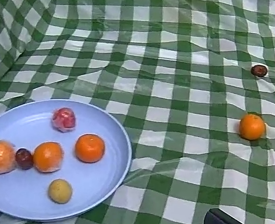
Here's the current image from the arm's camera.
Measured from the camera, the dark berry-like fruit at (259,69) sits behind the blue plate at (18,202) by 9 inches.
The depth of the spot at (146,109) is 19 inches.
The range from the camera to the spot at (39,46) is 24 inches.
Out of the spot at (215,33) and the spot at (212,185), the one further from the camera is the spot at (215,33).
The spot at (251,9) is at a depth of 25 inches.
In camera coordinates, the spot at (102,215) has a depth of 13 inches.
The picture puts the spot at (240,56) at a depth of 24 inches.
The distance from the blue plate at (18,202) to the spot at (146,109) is 9 inches.
